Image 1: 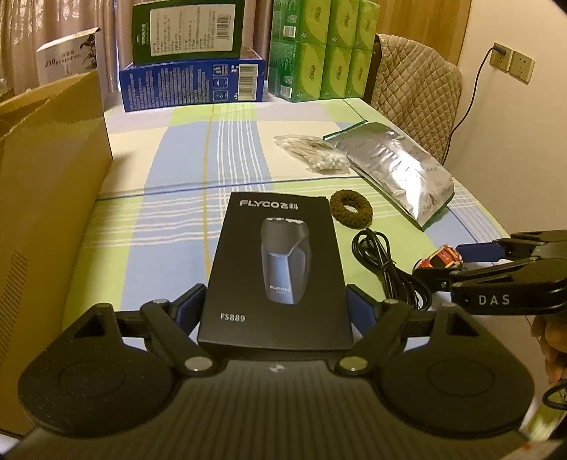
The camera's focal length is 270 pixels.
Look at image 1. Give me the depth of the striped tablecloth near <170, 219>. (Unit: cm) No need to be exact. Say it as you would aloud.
twenty-four centimetres

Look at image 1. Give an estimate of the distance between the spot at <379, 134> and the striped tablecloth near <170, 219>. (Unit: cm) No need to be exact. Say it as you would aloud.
twenty-eight centimetres

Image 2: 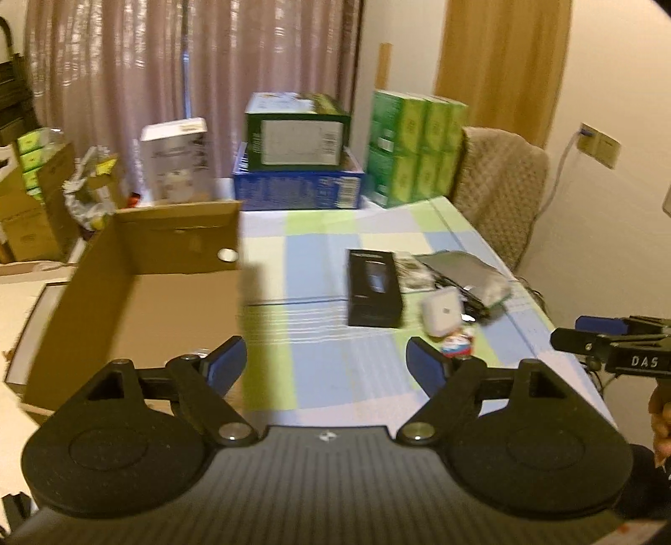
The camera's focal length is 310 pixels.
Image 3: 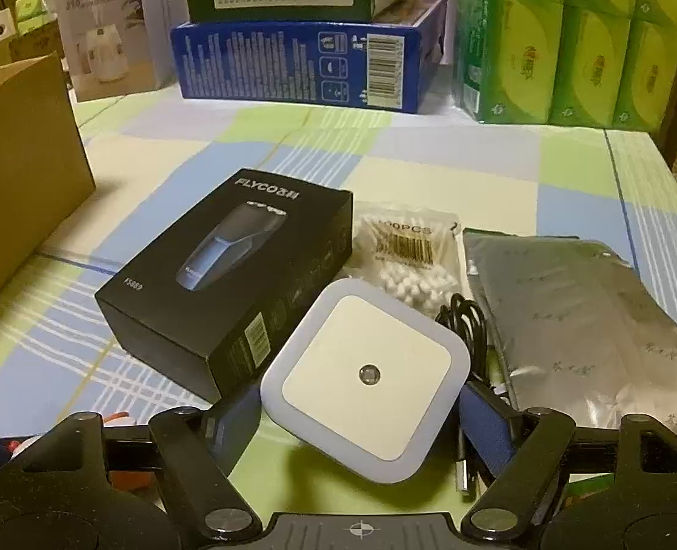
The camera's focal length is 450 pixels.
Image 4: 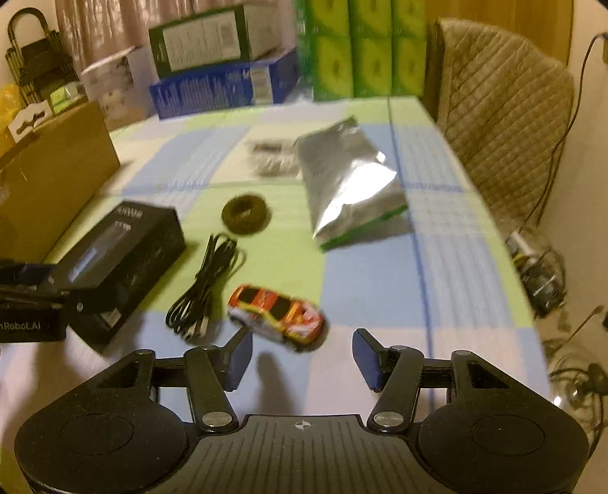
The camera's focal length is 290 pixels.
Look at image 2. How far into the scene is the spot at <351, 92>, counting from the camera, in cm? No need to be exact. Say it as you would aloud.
one hundred forty-one centimetres

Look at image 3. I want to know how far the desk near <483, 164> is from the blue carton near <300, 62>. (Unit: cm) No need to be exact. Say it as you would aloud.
twenty-one centimetres

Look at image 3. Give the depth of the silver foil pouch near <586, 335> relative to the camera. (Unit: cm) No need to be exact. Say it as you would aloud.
sixteen centimetres

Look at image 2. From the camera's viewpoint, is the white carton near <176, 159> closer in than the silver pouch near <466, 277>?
no

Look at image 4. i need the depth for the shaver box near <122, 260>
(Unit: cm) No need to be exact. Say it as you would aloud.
nineteen centimetres

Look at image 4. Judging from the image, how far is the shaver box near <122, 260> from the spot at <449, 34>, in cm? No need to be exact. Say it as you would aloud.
sixty-nine centimetres

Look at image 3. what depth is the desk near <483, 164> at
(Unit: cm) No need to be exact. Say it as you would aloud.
thirty-six centimetres

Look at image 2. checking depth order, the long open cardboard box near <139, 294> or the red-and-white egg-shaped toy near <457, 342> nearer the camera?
the red-and-white egg-shaped toy

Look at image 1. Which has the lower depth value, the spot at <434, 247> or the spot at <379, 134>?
the spot at <434, 247>

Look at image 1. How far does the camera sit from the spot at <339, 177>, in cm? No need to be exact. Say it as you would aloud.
thirty-two centimetres

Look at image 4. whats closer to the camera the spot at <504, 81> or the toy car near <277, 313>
the toy car near <277, 313>

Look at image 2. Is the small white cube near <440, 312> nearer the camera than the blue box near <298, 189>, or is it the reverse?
the small white cube

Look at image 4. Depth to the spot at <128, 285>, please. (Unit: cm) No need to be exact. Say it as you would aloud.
nineteen centimetres

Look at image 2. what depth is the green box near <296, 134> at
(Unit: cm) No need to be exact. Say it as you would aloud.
fifty-seven centimetres

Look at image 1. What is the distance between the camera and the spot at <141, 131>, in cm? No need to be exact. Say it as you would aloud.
thirty-seven centimetres

